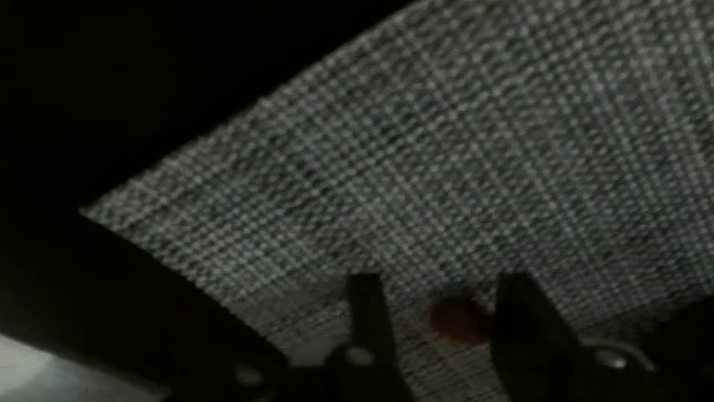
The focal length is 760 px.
Relative to the camera, the spot at [117, 30] sits at a depth of 12 centimetres.
Relative to the camera, the spot at [685, 201] sits at a depth of 16 centimetres.
Relative to the camera, the spot at [250, 258] sits at a depth of 16 centimetres.
Relative to the camera, the spot at [530, 158] sits at a depth of 15 centimetres.
Relative to the camera, the spot at [557, 133] sits at a depth of 14 centimetres.
Relative to the camera, the spot at [546, 154] sits at a depth of 15 centimetres.
